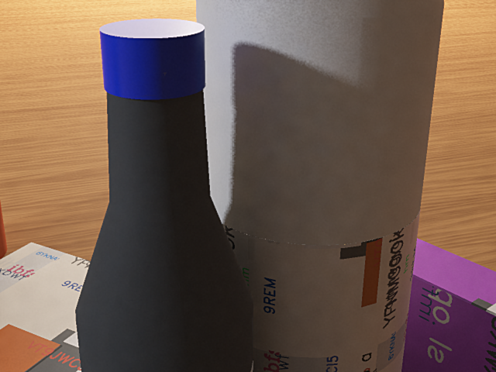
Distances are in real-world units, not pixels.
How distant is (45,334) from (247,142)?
0.252 m

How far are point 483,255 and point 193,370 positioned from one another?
0.397m

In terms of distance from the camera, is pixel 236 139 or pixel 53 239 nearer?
pixel 236 139

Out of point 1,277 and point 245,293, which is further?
point 1,277

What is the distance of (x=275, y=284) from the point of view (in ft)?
0.812

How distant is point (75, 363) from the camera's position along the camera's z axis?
39.8cm

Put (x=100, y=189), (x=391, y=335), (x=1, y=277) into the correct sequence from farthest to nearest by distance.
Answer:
1. (x=100, y=189)
2. (x=1, y=277)
3. (x=391, y=335)

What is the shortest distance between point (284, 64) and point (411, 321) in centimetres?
18.7

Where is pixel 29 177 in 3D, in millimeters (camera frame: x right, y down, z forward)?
(-220, -9, 694)

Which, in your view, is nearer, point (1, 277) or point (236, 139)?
point (236, 139)

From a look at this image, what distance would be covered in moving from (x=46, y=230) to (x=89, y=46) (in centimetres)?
74.6

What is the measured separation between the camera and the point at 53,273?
491mm

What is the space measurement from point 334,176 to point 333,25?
49mm

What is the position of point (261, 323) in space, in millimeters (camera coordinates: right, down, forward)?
(5, 51, 256)

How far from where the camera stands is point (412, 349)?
1.166ft

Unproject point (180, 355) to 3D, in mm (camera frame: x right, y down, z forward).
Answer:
(-20, 51, 209)

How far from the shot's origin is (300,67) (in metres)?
0.215

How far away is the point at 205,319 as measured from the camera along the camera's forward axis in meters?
0.212

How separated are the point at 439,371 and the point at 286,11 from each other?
216 millimetres

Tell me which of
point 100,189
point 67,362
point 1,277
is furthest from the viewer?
point 100,189

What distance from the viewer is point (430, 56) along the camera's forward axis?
0.759ft

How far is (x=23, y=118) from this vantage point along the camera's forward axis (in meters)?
0.867

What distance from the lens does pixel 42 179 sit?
68.8 cm
